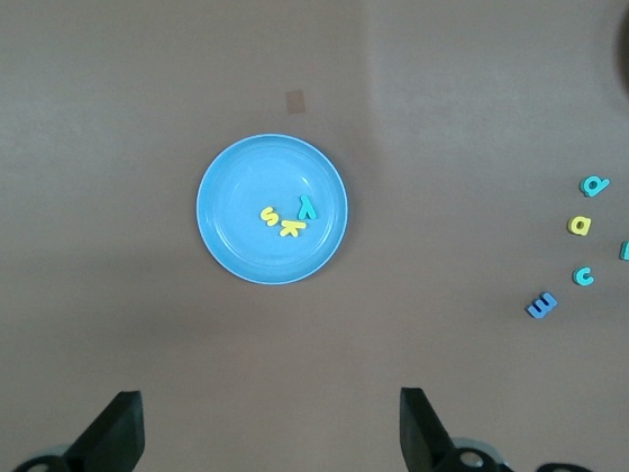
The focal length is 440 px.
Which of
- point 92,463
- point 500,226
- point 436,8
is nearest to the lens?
point 92,463

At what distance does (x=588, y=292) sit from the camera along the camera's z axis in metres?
0.62

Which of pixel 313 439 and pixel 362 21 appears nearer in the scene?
pixel 362 21

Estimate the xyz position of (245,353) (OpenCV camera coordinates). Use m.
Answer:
(-0.099, 0.168, 0.622)

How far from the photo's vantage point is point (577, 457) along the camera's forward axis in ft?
2.15

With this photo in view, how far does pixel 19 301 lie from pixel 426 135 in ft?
2.02

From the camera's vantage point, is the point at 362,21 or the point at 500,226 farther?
the point at 500,226

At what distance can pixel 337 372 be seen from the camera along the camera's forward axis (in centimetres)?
62.9

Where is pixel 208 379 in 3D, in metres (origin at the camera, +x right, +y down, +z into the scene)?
(-0.154, 0.208, 0.627)

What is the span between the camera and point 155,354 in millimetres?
620

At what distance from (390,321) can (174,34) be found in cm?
48.5

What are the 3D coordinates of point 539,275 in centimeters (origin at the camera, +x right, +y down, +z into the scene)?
(31.3, 5.6, 61.3)

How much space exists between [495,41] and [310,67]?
24.2cm

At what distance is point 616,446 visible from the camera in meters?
0.65

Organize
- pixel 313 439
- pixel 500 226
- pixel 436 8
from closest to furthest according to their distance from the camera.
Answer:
pixel 436 8
pixel 500 226
pixel 313 439

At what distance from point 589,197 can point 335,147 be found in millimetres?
351

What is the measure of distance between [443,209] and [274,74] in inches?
11.36

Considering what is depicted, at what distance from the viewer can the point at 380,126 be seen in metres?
0.58

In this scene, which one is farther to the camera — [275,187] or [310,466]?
[310,466]

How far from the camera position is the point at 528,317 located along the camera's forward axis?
0.62 meters

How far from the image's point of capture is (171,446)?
0.64 meters

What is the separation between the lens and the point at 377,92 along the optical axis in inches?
22.54

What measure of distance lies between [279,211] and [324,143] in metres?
0.11
